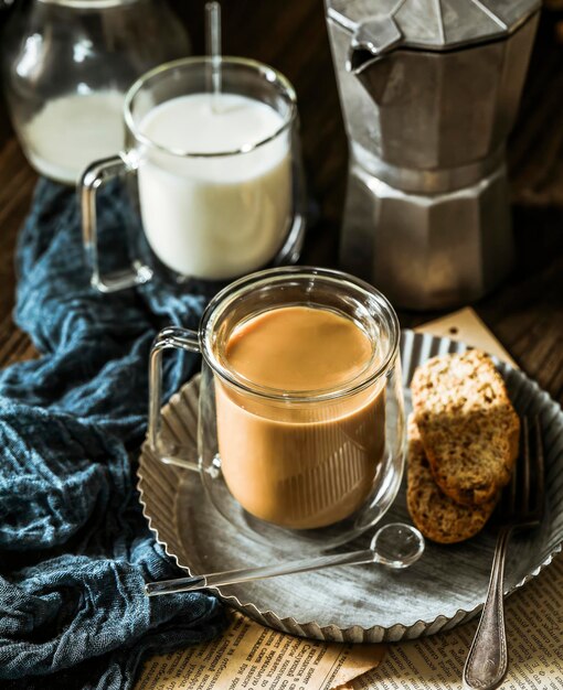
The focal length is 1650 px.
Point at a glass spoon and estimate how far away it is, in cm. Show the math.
Location: (379, 551)
Edges: (145, 591), (423, 542)
Size in the image = sqrt((423 - 145)^2 + (591 - 542)^2) = 282 px
True size ≈ 11.8 cm
Distance = focal length * true size / size in the image = 1650 * 11.8 / 282 = 69.0 cm
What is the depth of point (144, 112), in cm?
83.3
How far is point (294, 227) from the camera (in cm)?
86.0
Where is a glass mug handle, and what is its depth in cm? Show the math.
Location: (156, 391)
Edges: (168, 326), (169, 463)
Size in the image = sqrt((169 - 168)^2 + (463 - 326)^2) = 137 px
True size ≈ 5.7 cm
Distance = focal length * true size / size in the image = 1650 * 5.7 / 137 = 68.6 cm
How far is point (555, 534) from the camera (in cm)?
69.5
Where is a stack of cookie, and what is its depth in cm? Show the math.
Location: (458, 444)
Edges: (449, 541), (467, 352)
Size in the image = sqrt((467 - 449)^2 + (541 - 352)^2) = 190 px
True size ≈ 8.2 cm
Distance = focal length * true size / size in the image = 1650 * 8.2 / 190 = 71.2 cm
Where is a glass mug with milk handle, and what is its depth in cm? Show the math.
Location: (291, 423)
Edges: (276, 269), (309, 551)
Size in the image = sqrt((309 - 276)^2 + (551 - 269)^2) = 284 px
True size ≈ 11.9 cm
Distance = focal length * true size / size in the image = 1650 * 11.9 / 284 = 69.1 cm
